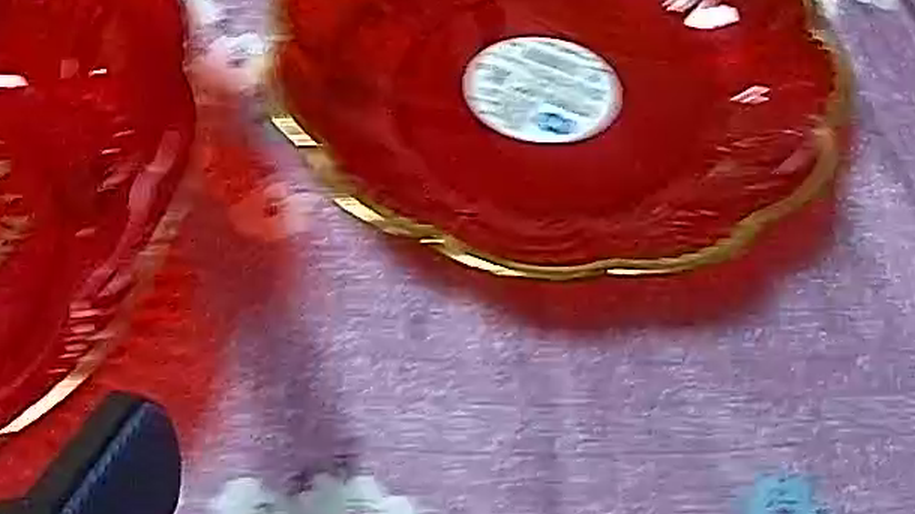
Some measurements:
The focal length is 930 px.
Any idea how wide the round white sticker is?
A: 4.8 cm
B: 8.8 cm

A

